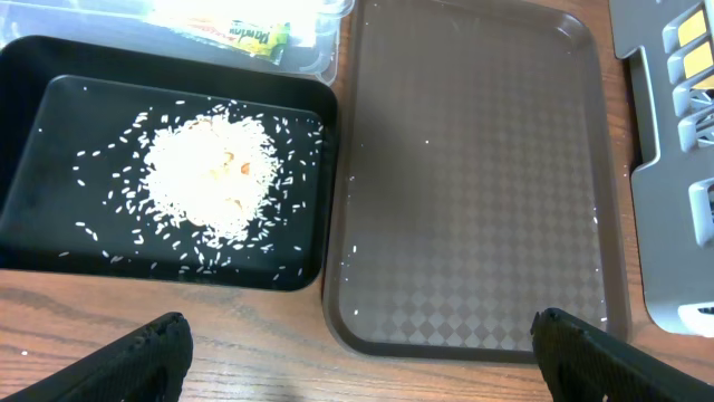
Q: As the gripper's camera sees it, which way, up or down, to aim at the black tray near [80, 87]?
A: Up.
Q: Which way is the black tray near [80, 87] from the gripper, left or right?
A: Left.
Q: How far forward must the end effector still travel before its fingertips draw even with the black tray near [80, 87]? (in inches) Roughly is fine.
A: 10 in.
